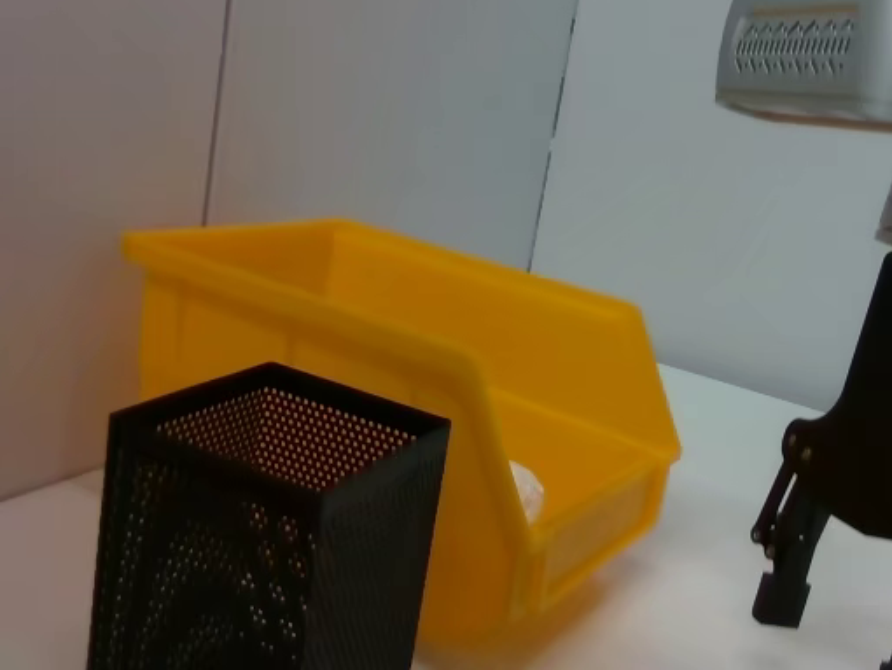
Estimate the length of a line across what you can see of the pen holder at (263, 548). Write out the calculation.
Physical span ≈ 9.5 cm
Edges: (102, 509), (431, 539)
Span in pixels = √((431 − 102)² + (539 − 509)²) = 330 px
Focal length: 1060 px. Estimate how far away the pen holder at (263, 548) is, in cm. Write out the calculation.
Depth = focal length × physical span ÷ span in pixels = 1060 × 9.5 ÷ 330 = 30.5 cm
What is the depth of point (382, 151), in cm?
65.0
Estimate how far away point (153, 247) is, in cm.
44.2
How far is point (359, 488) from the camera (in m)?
0.286
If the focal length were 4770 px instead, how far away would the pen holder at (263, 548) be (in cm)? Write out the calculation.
Depth = focal length × physical span ÷ span in pixels = 4770 × 9.5 ÷ 330 = 137.3 cm
